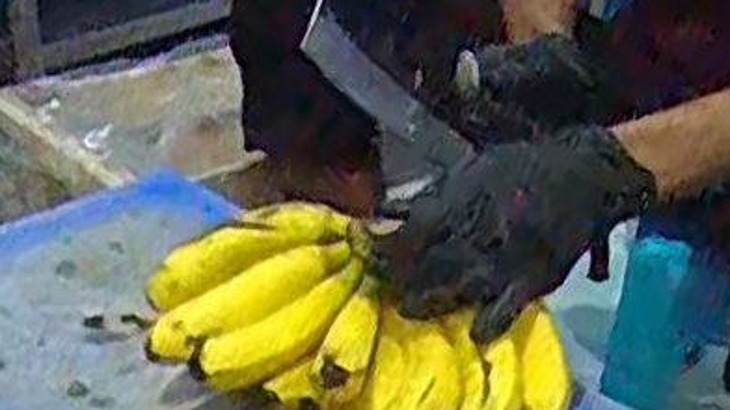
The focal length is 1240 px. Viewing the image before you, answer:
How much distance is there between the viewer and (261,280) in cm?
69.8

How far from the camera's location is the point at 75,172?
1.14 m

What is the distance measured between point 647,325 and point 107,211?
57.7 centimetres

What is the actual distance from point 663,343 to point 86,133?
592mm

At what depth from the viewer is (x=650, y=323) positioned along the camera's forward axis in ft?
4.03

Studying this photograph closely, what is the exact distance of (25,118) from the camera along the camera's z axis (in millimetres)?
1214

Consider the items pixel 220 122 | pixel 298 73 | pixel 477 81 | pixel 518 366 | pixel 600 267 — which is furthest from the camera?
pixel 220 122

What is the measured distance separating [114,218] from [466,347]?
1.183ft

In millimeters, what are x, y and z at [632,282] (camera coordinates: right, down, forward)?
(250, 73, 1181)

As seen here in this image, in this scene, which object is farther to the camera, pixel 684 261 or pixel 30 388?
pixel 684 261

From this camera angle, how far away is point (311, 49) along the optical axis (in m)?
0.90

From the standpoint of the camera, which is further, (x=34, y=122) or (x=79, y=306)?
(x=34, y=122)

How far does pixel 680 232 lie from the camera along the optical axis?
106.7cm

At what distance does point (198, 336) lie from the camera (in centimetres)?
65.1

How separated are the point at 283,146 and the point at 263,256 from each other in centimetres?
32.2

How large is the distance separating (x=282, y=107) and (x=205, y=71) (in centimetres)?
47.3

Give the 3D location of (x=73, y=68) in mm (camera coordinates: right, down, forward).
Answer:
(-316, -149, 1335)

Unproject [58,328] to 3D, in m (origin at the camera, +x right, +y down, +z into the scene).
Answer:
(-0.195, 0.079, 0.778)

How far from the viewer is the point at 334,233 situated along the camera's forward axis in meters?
0.70

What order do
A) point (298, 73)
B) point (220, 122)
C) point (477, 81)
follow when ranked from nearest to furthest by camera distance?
point (477, 81)
point (298, 73)
point (220, 122)

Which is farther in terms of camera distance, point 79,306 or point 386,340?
point 79,306

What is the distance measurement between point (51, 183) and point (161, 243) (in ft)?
1.07

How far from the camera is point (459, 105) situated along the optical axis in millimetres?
803
